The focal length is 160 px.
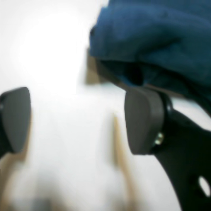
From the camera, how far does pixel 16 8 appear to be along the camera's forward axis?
0.13 metres

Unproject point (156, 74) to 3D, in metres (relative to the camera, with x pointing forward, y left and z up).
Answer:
(0.159, -0.047, 0.029)

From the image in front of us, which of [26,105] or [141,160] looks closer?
[26,105]

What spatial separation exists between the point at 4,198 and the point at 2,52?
0.13 m

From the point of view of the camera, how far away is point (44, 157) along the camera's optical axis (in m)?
0.14

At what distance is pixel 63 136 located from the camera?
0.460ft

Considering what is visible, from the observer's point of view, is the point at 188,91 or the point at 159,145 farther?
the point at 188,91

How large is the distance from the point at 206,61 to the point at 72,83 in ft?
0.36

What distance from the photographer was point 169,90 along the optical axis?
0.17 m

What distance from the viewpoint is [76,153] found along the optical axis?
0.14 metres

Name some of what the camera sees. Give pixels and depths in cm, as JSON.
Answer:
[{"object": "t-shirt", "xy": [182, 43], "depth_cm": 12.9}]

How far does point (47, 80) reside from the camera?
13.8 cm

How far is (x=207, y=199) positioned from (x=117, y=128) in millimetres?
96

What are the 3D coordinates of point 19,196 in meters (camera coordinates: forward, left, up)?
(0.127, 0.075, -0.080)

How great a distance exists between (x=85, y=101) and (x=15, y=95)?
0.07 m

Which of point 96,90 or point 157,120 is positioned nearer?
point 157,120

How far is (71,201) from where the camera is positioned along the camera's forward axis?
13.9 cm

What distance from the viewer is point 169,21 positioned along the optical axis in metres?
0.12
